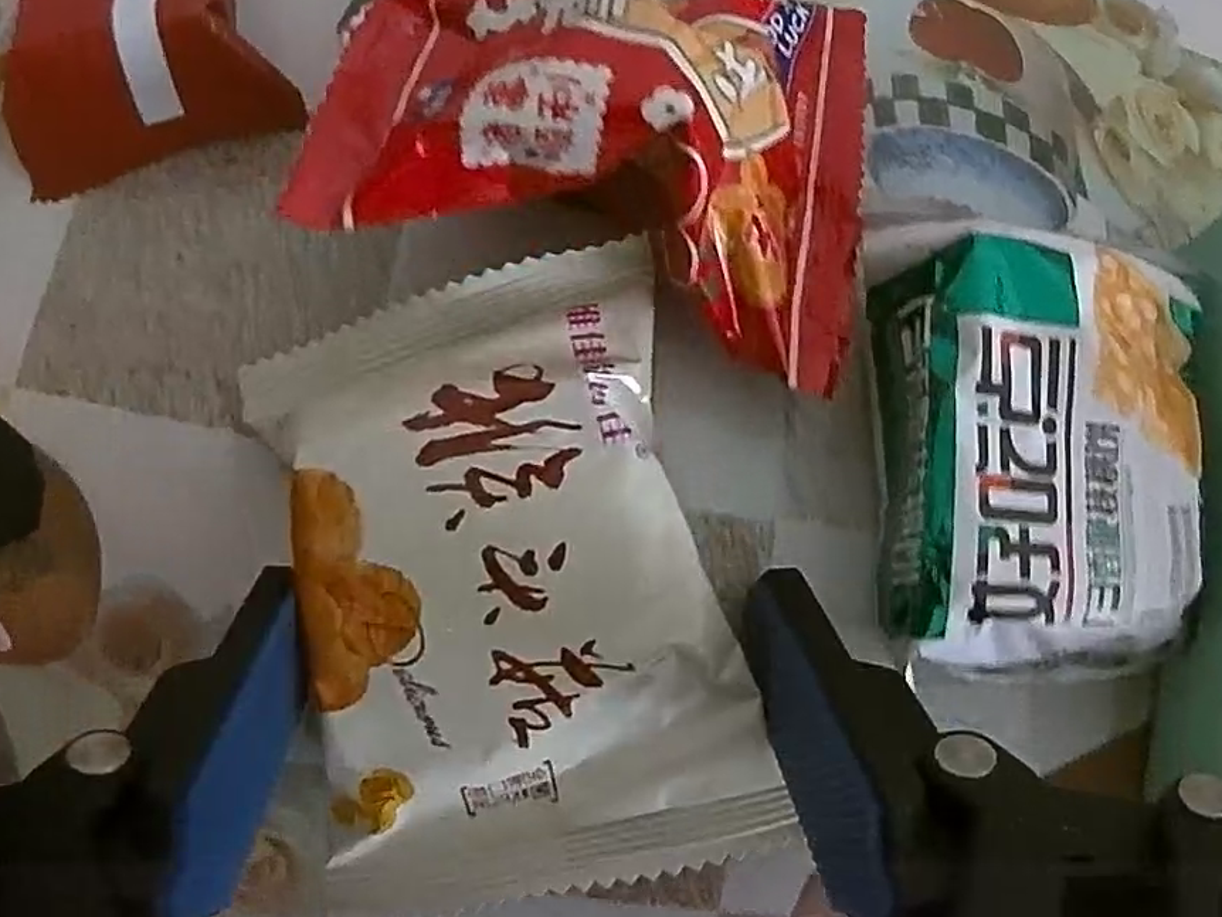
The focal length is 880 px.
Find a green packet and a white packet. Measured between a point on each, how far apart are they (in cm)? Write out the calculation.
Green packet: pixel (1038, 414), depth ≈ 10.5 cm
White packet: pixel (525, 664), depth ≈ 10.3 cm
Offset in the image plane ≈ 7.7 cm
Depth offset = 10.5 - 10.3 = 0.2 cm
Distance = sqrt(offset in the image plane^2 + depth offset^2) = sqrt(7.7^2 + 0.2^2) = 7.7 cm
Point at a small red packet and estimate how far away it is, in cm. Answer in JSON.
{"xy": [509, 61], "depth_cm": 10.8}
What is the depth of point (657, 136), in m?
0.104
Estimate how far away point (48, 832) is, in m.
0.060
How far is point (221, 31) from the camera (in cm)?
13.6
